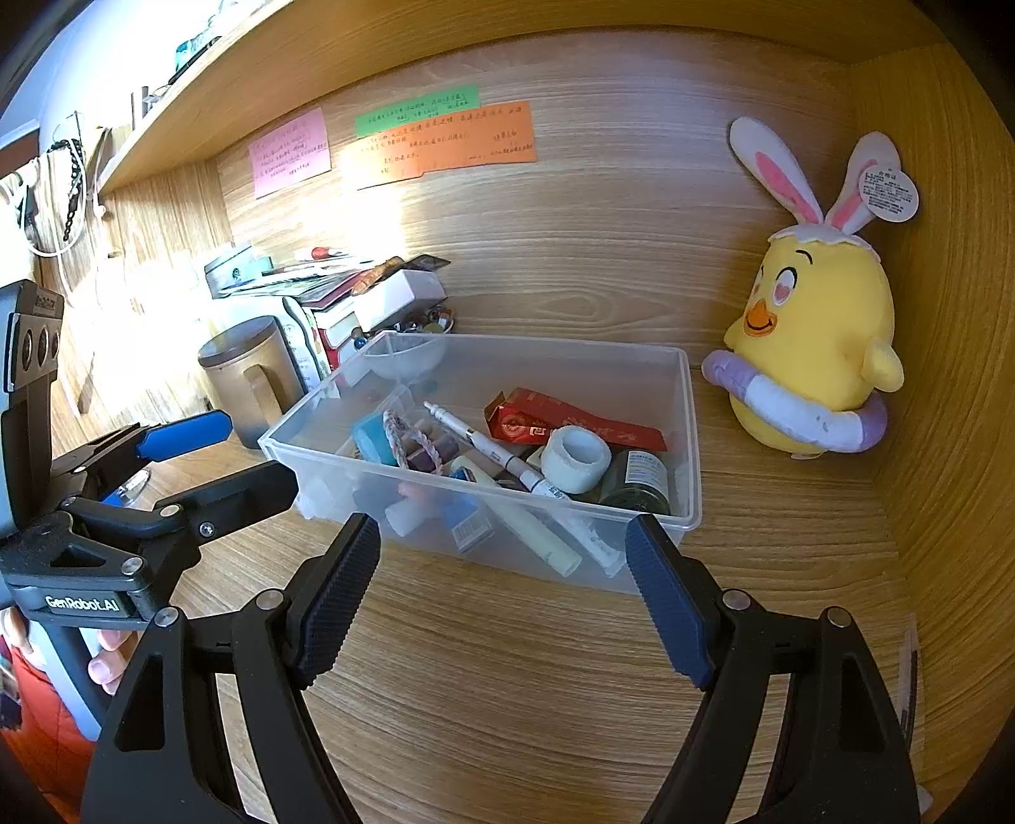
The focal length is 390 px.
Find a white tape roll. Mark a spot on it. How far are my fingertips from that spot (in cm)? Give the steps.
Where the fingertips would meet: at (502, 528), depth ≈ 12.9 cm
White tape roll: at (576, 458), depth ≈ 23.8 cm
Ahead = object depth - fingertip depth = 23.8 - 12.9 = 10.9 cm
Right of the fingertips ≈ 4.6 cm
Down from the fingertips ≈ -1.3 cm
Total distance = sqrt(ahead^2 + right^2 + down^2) = sqrt(10.9^2 + 4.6^2 + (-1.3)^2) = 11.9 cm
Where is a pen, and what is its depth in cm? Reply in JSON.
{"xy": [489, 444], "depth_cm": 27.7}
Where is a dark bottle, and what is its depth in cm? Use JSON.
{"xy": [641, 482], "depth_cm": 19.2}
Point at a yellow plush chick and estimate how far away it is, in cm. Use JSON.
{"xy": [819, 361], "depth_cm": 18.5}
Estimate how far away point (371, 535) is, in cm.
10.6
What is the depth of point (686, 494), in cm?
16.1
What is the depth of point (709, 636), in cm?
6.1
